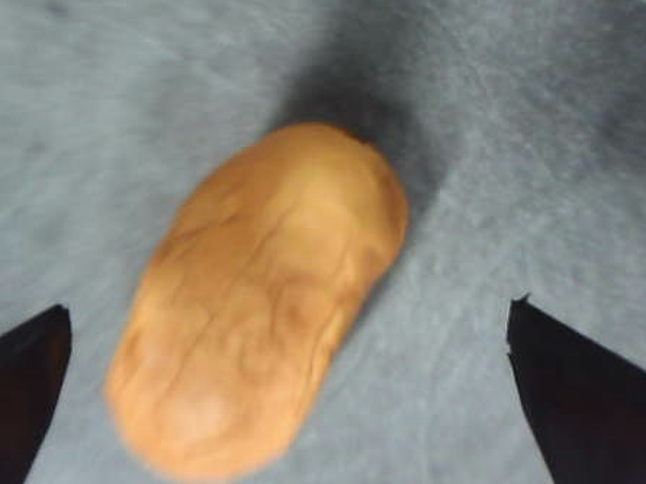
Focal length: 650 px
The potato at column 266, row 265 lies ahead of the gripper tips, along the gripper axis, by 16mm.
